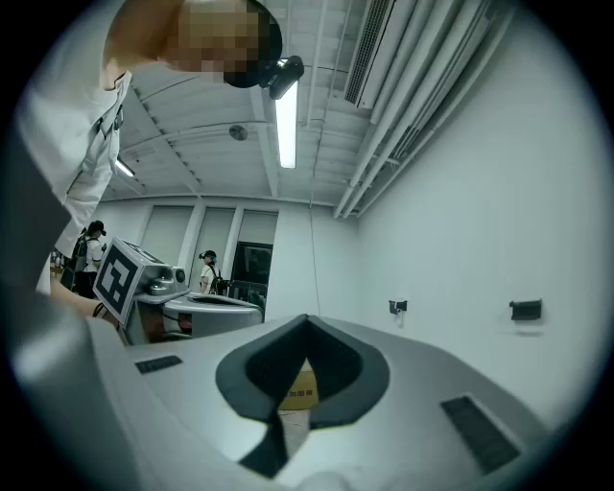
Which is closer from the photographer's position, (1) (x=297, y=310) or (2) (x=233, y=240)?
(1) (x=297, y=310)

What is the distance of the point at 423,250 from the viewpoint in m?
1.079

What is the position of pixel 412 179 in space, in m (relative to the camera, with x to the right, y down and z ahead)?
(1.087, -0.658, 1.259)

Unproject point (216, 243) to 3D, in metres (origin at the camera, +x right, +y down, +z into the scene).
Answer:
(-1.748, 0.017, 2.460)

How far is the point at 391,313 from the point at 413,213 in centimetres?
102.8

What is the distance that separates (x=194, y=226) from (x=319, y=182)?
97.36 inches

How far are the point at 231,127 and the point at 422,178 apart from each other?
187.3 centimetres

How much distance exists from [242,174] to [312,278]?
6.769ft

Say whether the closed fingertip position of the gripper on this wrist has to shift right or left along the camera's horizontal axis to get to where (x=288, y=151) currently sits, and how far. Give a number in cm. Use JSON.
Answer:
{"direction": "left", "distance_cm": 21.3}

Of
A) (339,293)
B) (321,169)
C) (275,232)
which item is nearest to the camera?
(321,169)

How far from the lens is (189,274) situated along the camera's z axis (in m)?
2.209

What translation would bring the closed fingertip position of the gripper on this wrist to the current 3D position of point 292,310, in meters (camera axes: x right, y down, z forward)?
(-0.249, 1.002, 1.996)

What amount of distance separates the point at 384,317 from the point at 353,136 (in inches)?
85.63

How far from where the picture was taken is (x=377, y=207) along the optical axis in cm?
197.4

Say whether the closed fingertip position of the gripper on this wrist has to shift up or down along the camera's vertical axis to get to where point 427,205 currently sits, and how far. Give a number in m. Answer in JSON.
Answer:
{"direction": "up", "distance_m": 0.381}

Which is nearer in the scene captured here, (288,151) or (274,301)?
(288,151)

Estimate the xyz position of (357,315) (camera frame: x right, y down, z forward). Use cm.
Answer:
(78.7, 119.6, 212.2)

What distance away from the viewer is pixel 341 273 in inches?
91.72

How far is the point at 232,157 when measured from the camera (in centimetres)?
179.1

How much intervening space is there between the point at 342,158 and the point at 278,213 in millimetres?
1509

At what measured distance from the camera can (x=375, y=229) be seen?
198.9 centimetres

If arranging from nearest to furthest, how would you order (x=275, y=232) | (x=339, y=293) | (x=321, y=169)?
1. (x=321, y=169)
2. (x=339, y=293)
3. (x=275, y=232)

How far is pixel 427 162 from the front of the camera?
1.023 m

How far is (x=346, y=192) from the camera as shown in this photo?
1908 millimetres

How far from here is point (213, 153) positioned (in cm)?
169.4

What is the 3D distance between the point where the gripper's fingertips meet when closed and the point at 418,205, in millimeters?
1559

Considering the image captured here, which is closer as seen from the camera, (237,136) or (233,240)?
(237,136)
